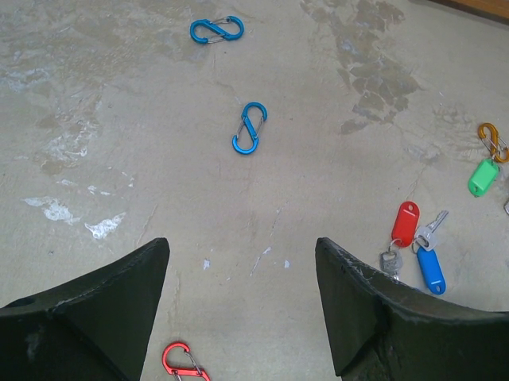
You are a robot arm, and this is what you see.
| the silver key located at (391,259) lateral displacement (centimeters) | right: 13.9 |
